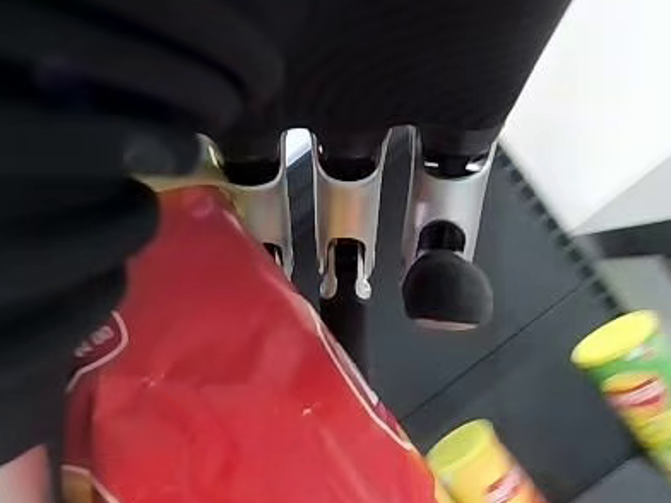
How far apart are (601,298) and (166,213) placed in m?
0.605

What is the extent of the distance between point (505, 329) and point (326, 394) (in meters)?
0.557

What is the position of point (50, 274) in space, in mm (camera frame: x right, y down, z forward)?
(-32, 3, 60)

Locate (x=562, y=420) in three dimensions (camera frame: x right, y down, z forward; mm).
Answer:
(267, 199, 622)

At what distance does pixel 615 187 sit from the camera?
693 millimetres

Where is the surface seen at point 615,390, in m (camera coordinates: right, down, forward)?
(0.224, 0.112, 0.427)

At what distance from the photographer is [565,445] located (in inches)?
24.54

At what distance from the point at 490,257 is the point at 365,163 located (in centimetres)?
51.5

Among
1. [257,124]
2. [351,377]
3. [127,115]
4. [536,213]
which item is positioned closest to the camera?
[127,115]

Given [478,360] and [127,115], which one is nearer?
[127,115]

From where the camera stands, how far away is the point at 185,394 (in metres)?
0.102

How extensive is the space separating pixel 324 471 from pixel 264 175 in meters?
0.067

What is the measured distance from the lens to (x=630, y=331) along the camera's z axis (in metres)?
0.443

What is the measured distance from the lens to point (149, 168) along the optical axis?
0.064 meters

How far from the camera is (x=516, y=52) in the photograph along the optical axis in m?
0.072

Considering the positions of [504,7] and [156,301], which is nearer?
[504,7]

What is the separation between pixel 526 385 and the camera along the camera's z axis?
623 millimetres

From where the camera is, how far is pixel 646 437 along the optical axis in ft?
1.417

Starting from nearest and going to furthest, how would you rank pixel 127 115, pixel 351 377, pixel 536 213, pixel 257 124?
pixel 127 115
pixel 257 124
pixel 351 377
pixel 536 213

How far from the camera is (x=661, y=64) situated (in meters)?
0.689

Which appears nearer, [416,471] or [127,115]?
[127,115]

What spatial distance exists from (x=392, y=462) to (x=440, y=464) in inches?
15.34
